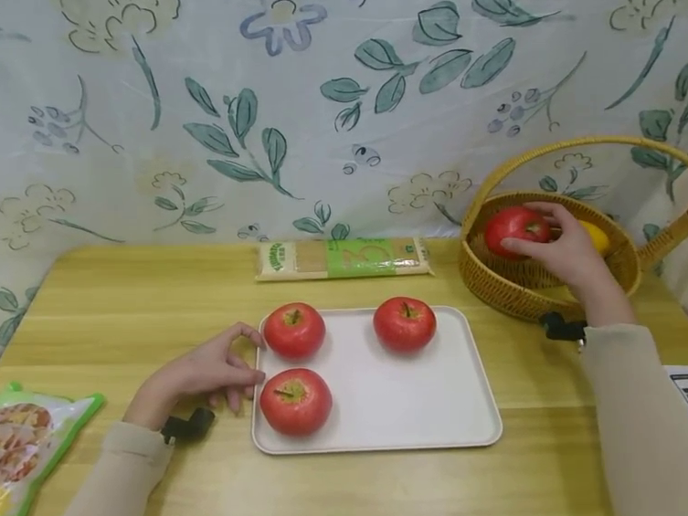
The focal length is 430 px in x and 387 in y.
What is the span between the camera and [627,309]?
1.627 ft

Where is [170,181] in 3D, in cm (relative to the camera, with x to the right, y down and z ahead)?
(-26.3, -12.9, 63.6)

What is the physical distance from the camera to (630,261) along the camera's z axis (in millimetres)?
650

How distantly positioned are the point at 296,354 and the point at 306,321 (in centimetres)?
5.2

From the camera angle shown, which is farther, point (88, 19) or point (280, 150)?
point (280, 150)

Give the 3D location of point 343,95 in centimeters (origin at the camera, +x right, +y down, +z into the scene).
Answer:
(-0.1, -22.9, 54.4)

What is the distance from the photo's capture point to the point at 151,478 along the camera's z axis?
0.441 metres

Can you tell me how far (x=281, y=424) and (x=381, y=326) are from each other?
187 millimetres

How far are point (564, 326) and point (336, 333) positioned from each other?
0.956 ft

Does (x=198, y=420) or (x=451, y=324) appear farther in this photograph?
(x=451, y=324)

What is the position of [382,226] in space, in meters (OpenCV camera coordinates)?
(0.066, -0.060, 0.747)

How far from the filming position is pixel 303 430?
1.599 ft

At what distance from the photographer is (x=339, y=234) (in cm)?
75.1

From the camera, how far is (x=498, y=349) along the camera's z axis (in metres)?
0.612

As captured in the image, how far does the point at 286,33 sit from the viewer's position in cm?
47.9

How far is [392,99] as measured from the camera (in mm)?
548

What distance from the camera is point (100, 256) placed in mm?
725

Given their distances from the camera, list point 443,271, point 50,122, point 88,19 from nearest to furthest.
point 88,19 < point 50,122 < point 443,271

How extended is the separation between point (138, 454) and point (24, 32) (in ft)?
1.692

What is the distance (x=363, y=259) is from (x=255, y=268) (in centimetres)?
17.7

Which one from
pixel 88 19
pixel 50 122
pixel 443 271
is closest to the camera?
pixel 88 19

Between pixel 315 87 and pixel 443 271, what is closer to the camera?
pixel 315 87

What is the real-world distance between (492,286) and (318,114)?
1.179 feet
